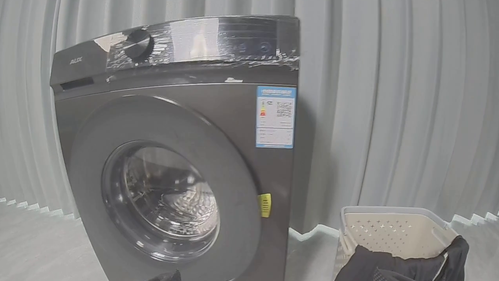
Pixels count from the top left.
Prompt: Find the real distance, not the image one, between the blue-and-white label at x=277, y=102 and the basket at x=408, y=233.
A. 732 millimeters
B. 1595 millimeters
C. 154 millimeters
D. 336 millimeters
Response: A

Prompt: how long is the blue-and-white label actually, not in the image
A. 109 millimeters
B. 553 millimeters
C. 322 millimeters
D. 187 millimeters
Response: A

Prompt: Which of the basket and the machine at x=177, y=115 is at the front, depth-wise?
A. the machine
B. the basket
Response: A

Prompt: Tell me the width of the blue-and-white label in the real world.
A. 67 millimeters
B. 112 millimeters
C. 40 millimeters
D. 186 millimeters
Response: A

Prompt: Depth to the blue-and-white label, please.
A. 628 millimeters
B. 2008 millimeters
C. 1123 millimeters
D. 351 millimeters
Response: D

